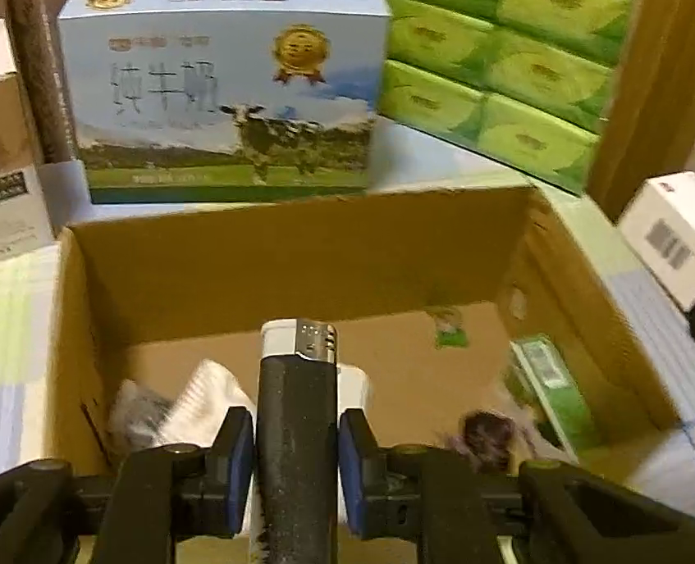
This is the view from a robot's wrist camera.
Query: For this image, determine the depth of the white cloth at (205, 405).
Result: about 0.354 m
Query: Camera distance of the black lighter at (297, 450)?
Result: about 0.151 m
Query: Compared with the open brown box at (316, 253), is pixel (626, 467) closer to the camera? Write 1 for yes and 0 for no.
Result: 1
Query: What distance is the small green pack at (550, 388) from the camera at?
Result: about 0.403 m
